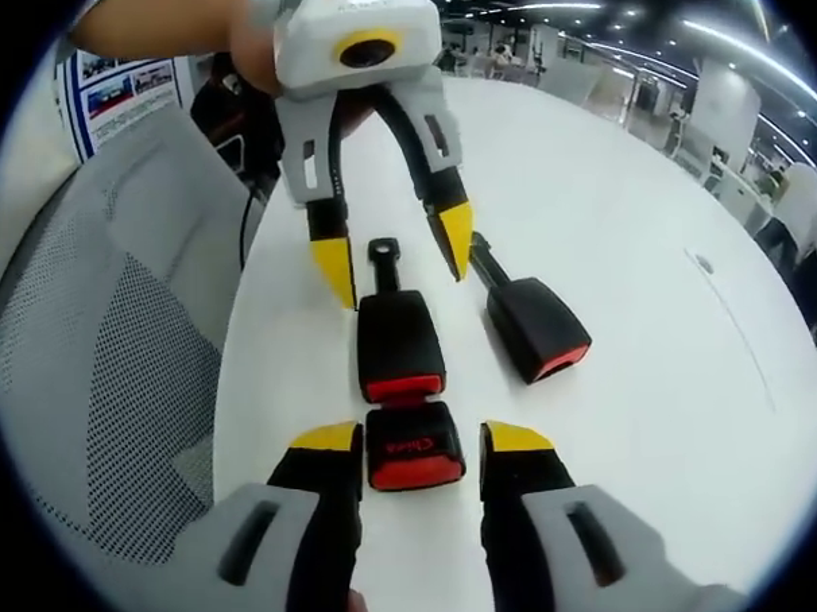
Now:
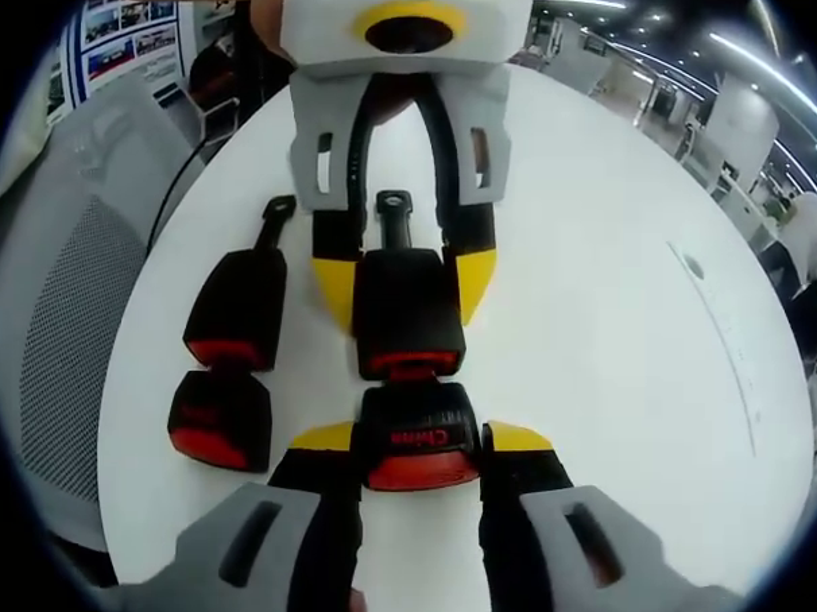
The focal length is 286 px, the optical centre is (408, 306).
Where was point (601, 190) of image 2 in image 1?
[622, 208]
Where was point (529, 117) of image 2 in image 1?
[548, 144]
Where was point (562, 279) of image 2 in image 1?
[612, 290]
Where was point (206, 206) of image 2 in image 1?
[286, 246]
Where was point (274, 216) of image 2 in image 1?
[377, 256]
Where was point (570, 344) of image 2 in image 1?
[628, 339]
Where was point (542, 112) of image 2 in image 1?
[556, 136]
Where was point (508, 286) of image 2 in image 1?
[579, 301]
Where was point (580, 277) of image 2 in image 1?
[623, 286]
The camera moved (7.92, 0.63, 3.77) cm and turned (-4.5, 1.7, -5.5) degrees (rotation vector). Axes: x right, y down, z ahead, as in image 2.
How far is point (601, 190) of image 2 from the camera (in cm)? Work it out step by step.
In image 1: (622, 208)
Lens distortion: too large to triangulate
Estimated depth ≈ 28.5 cm
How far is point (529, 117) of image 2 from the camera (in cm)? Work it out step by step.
In image 1: (548, 144)
Lens distortion: too large to triangulate
Estimated depth ≈ 38.5 cm
